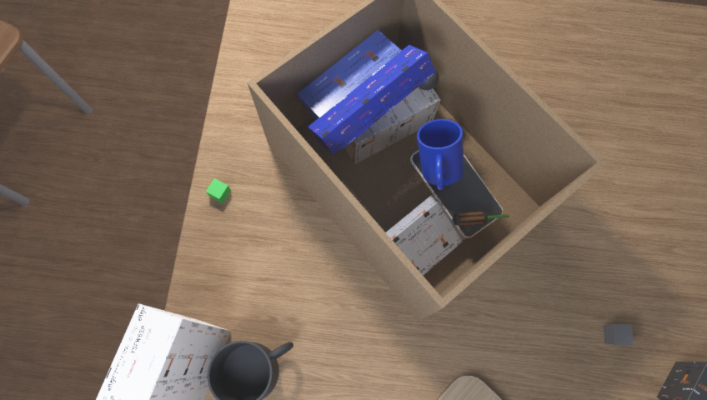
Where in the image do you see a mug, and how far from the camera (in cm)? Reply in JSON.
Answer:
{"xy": [244, 371], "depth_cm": 82.7}

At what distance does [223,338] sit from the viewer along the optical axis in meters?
0.818

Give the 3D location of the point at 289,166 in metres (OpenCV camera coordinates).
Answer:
(-0.109, -0.058, 0.903)

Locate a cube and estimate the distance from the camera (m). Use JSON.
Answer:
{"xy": [618, 334], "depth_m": 0.829}

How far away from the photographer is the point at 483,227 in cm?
83.2

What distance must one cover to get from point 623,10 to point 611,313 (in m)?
0.594

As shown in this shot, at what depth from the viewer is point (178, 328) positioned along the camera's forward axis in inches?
23.19

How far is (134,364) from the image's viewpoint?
57.7 centimetres

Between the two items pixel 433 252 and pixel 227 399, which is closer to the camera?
pixel 227 399

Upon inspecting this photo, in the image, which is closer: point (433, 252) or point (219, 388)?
point (219, 388)

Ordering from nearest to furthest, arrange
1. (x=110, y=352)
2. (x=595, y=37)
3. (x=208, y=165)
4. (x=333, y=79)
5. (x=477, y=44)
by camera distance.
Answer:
(x=477, y=44) < (x=333, y=79) < (x=208, y=165) < (x=595, y=37) < (x=110, y=352)

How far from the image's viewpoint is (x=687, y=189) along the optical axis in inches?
36.77

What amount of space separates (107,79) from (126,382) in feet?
5.397

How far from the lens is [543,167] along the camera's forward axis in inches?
32.53

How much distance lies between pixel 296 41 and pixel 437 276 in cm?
51.0

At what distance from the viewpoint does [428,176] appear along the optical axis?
0.797 m

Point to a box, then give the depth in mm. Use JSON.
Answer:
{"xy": [372, 99], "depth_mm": 741}

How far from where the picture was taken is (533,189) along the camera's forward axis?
89.5cm

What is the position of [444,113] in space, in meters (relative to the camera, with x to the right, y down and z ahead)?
(0.166, -0.157, 0.963)

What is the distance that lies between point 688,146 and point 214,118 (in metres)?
0.858

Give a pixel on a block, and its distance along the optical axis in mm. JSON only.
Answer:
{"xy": [218, 191], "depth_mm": 887}
